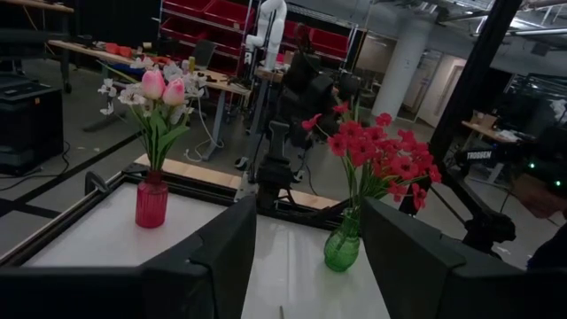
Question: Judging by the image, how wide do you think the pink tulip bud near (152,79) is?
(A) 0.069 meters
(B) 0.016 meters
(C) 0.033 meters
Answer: (C)

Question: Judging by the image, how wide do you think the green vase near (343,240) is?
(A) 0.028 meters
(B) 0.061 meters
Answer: (B)

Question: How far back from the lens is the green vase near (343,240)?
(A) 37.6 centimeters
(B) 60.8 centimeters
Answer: (B)

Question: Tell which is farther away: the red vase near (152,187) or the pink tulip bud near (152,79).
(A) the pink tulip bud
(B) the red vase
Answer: (B)

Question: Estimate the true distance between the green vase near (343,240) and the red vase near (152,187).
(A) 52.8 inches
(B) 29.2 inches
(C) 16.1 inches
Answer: (C)

